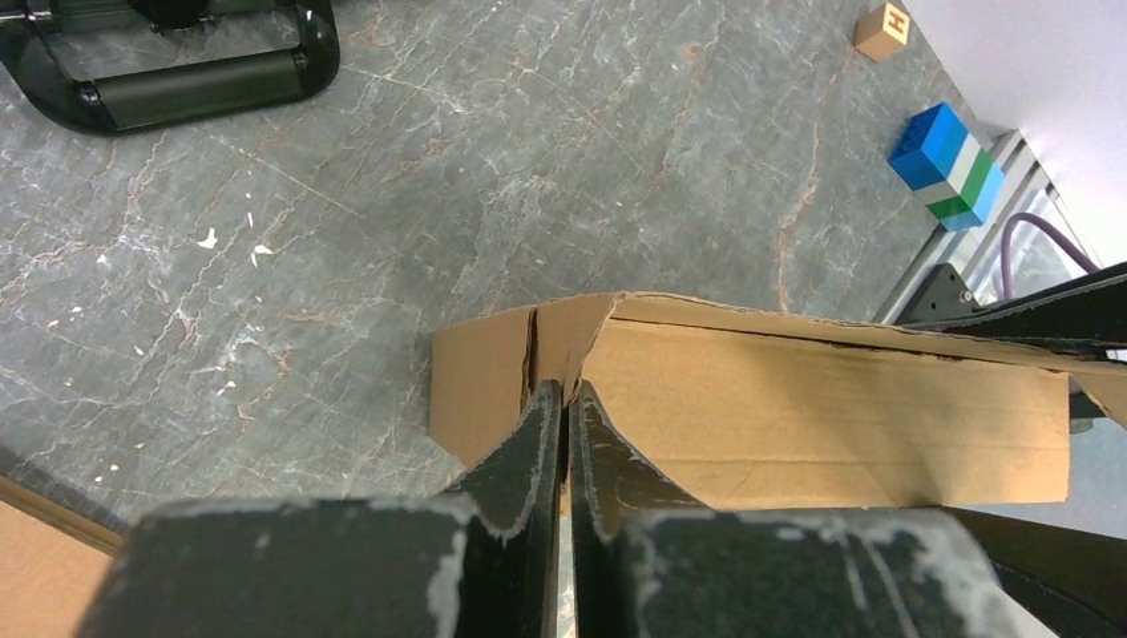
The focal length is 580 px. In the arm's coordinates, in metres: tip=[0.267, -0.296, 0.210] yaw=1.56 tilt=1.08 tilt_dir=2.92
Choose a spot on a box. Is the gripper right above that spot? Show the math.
Box: at (788, 411)
Going straight down, the gripper lands at: (499, 398)
Error right in the image ≈ 0.090 m
Error up in the image ≈ -0.006 m
Image right, in the arm's axes = (cos(yaw), sin(yaw)) = (cos(1.56), sin(1.56)) = (0.011, 1.000)
Image up, in the arm's axes = (-sin(yaw), cos(yaw)) = (-1.000, 0.011)
Move = error right * image right + error up * image up = 0.090 * (0.011, 1.000) + (-0.006) * (-1.000, 0.011) = (0.007, 0.090) m
Goal = tip + move = (0.267, -0.296) + (0.007, 0.090) = (0.274, -0.206) m
Length of the move = sqrt(0.007^2 + 0.090^2) = 0.090 m
Lined up (within 0.02 m)? 0.090 >= 0.02, so no
